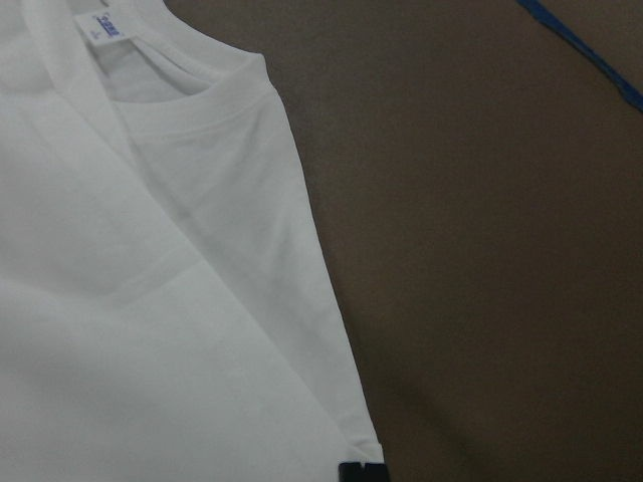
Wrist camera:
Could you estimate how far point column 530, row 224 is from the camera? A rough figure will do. ~217mm
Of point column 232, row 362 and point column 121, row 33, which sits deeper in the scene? Point column 121, row 33
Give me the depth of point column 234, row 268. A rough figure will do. ~214mm
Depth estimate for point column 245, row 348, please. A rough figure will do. ~200mm
